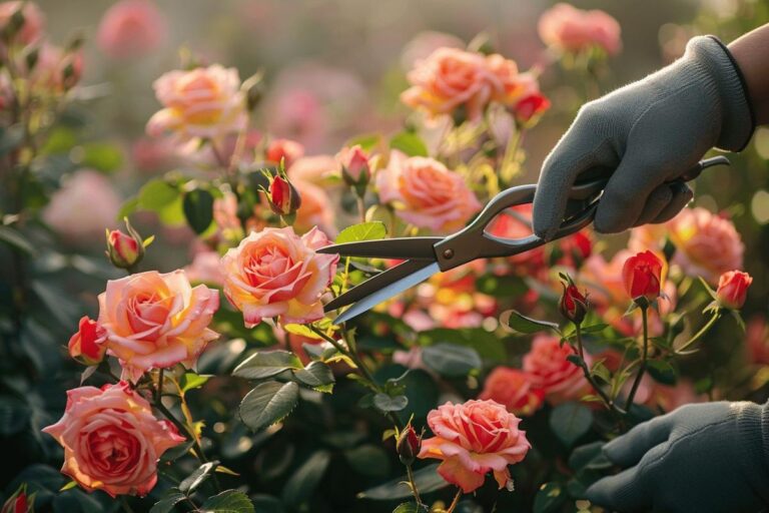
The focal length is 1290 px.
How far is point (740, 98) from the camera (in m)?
0.831
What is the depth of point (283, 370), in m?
0.803
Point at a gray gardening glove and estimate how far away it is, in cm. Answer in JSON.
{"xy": [648, 140], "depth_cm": 81.9}
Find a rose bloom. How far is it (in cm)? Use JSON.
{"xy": [112, 440], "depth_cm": 76.9}
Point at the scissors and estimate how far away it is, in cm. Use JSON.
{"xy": [465, 243], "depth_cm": 83.3}
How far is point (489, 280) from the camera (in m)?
1.036
